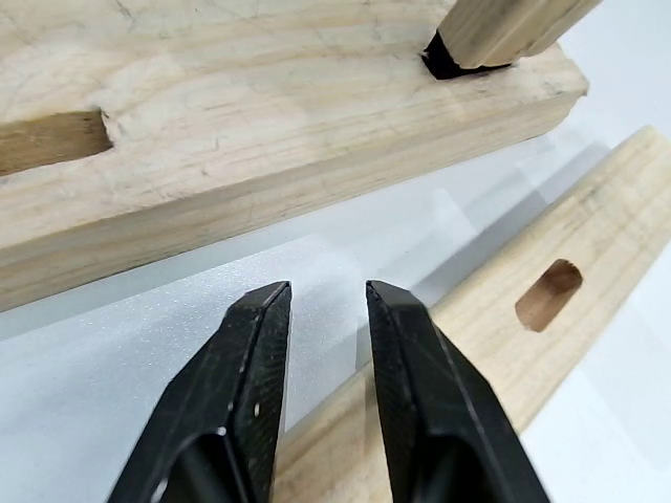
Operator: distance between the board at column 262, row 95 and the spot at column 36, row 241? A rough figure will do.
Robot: ~7 cm.
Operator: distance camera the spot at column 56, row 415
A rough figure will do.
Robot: ~8 cm.
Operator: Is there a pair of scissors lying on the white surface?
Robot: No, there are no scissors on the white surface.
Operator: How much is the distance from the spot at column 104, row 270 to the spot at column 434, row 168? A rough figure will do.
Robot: ~13 cm.
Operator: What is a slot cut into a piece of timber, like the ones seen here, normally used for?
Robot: It normally receives the end of another piece so the two can be joined.
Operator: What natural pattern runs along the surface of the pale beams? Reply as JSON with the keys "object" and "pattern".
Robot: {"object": "pale beams", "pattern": "wood grain"}
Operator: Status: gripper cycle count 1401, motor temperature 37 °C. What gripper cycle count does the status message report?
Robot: 1401 cycles
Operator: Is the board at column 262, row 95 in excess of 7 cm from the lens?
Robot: Yes.
